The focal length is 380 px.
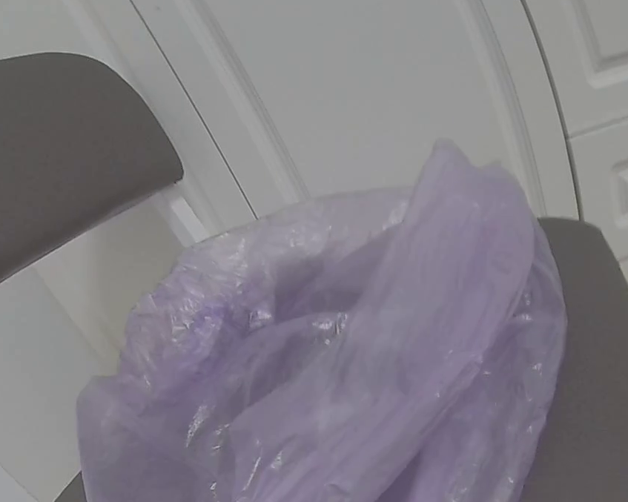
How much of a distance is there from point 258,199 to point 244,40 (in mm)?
195

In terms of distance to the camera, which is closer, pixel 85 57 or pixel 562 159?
pixel 85 57

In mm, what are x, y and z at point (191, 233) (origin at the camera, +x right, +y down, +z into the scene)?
(-144, -23, 446)

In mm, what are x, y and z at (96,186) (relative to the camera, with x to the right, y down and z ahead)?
(-208, -71, 343)

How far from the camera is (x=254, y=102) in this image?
0.457 meters

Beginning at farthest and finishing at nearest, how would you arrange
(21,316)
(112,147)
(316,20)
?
(21,316)
(316,20)
(112,147)

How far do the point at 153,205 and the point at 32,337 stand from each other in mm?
400

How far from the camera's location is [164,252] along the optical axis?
520 millimetres

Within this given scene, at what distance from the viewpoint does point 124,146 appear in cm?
38.0

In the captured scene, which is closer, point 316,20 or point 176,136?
point 316,20

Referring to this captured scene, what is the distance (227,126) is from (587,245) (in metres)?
0.395

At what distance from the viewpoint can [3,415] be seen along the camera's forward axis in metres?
0.525

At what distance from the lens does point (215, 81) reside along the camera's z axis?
449mm

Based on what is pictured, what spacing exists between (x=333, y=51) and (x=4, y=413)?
2.606 feet

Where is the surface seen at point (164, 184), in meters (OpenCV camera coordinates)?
(-0.168, -0.081, 0.423)

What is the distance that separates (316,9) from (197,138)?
208mm

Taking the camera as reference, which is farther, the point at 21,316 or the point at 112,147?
the point at 21,316

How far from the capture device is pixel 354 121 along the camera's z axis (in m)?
0.459

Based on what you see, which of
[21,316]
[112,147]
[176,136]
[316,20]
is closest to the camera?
[112,147]

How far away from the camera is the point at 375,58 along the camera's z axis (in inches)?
16.98

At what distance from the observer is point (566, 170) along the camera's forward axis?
455mm

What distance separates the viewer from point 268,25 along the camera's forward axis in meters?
0.424

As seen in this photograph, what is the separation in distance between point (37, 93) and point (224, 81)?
0.691 ft
